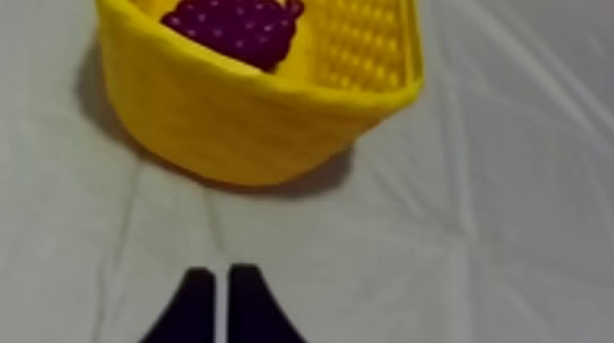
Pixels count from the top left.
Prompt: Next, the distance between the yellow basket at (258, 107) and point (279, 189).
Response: ~0.101 m

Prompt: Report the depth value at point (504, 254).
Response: ~0.430 m

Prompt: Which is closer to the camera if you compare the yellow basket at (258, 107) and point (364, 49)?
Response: the yellow basket at (258, 107)

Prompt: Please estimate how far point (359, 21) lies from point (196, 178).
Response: ~0.165 m

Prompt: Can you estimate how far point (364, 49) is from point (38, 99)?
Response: ~0.211 m

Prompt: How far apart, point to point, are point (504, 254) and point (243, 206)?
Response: ~0.200 m

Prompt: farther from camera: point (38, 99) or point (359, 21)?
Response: point (359, 21)

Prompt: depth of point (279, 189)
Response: ~0.378 m

